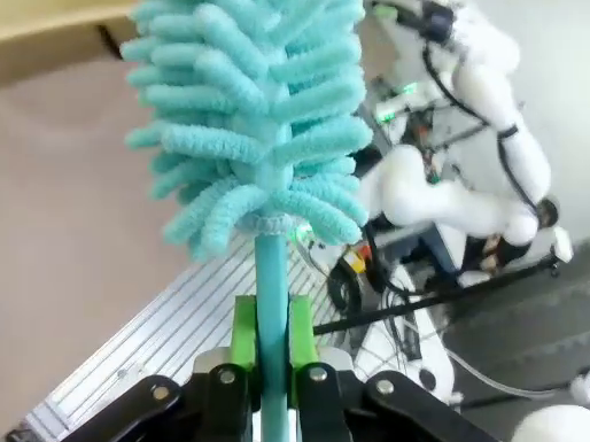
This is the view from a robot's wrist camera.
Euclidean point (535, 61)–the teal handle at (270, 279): 3.88 meters
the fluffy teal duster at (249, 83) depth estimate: 0.10 meters
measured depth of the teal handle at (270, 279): 0.12 meters
